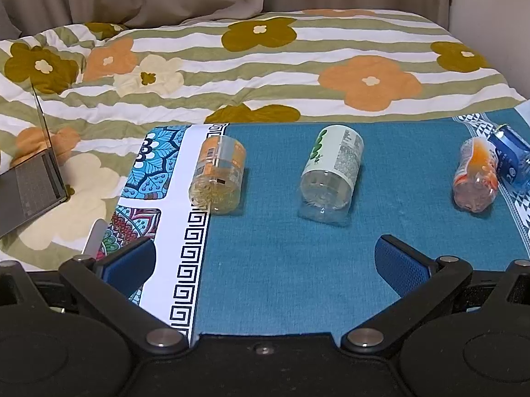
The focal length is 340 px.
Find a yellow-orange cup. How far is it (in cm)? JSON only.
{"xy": [219, 180], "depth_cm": 37.5}
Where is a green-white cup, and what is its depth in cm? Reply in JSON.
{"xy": [332, 174], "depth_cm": 36.4}
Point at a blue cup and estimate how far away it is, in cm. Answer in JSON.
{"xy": [516, 158], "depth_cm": 36.3}
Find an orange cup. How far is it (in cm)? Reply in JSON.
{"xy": [475, 176], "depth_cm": 34.9}
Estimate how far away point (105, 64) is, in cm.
115.0
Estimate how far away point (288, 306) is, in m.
0.321
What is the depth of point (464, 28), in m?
1.238
